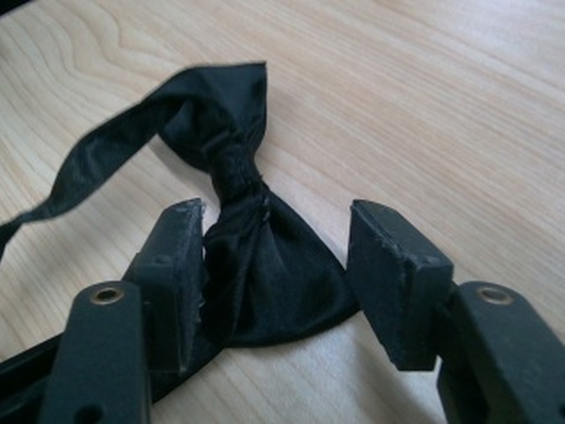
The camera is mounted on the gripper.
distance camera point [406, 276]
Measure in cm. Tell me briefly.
It's 7.0 cm away.
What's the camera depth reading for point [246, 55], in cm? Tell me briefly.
17.5 cm, roughly.
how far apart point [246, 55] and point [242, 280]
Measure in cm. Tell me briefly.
Estimated: 12.0 cm.
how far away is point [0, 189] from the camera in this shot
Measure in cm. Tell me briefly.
About 14.0 cm from the camera.
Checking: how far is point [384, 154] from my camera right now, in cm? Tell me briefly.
Around 13.8 cm.
